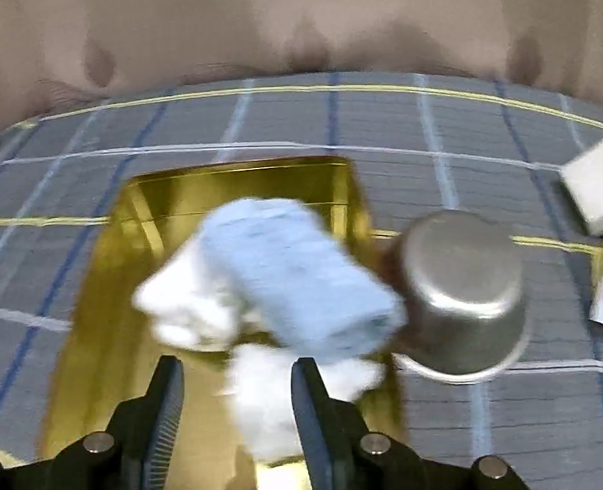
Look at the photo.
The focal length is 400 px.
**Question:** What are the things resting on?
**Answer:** A grey-blue plaid cloth.

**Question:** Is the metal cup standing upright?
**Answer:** No, the metal cup is upside down.

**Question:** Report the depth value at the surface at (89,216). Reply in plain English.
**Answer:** The camera sees the surface at (89,216) at a depth of 331 mm.

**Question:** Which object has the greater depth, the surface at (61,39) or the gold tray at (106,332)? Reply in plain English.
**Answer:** Of the pair the surface at (61,39) and the gold tray at (106,332), the one farther out is the surface at (61,39).

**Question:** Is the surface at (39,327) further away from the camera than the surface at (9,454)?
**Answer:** Yes

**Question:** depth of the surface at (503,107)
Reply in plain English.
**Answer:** The surface at (503,107) lies at roughly 421 mm from the camera.

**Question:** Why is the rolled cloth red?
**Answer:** It's light blue, not red.

